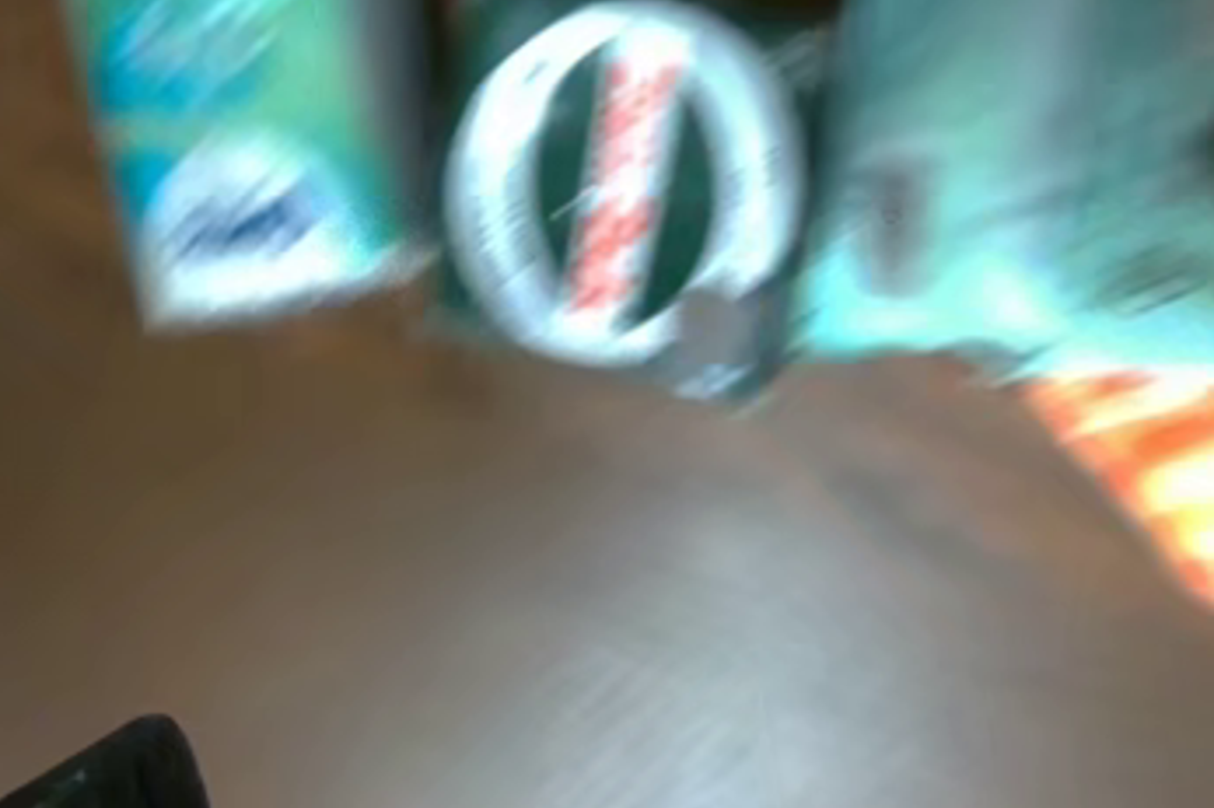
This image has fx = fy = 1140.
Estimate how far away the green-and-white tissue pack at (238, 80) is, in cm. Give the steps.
Real size ~ 5.7 cm
Endpoints: (97, 114), (421, 38)
Apparent size = sqrt((421 - 97)**2 + (114 - 38)**2) = 333 px
Depth = focal length * real size / apparent size = 1140 * 5.7 / 333 = 19.5 cm
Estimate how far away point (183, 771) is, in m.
0.093
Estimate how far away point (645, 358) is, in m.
0.189
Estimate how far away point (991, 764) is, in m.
0.215
